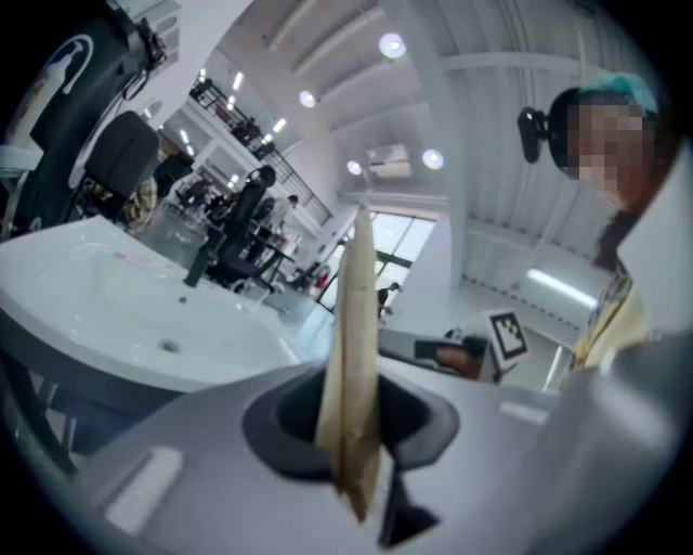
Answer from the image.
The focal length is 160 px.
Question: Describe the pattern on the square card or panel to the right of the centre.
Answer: Black and white blocky marker

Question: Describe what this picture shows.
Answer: A fisheye view from a gripper shows a white sink on the left, a person with a blurred face on the right, and a large bright workspace with a mezzanine and people in the background.

Question: How far is the point at [354, 348] from me, looking through this camera? Use m.
Answer: 0.08 m

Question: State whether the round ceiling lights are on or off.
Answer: The round ceiling lights are on.

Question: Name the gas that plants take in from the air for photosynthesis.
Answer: Carbon dioxide

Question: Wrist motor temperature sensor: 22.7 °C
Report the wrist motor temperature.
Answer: 22.7 °C

